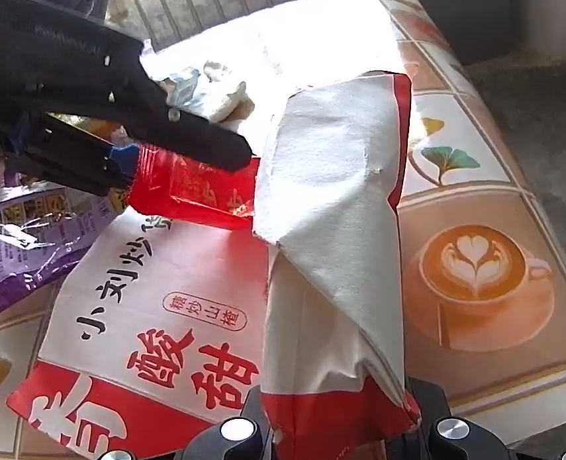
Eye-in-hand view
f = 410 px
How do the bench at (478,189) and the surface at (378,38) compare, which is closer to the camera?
The bench at (478,189).

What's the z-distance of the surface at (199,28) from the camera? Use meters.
2.256 m.

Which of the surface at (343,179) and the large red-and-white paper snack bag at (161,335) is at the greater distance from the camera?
The large red-and-white paper snack bag at (161,335).

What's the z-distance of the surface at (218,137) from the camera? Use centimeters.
16.1 cm.

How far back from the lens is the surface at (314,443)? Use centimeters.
6.3 cm.

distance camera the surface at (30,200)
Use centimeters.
24.8 cm.

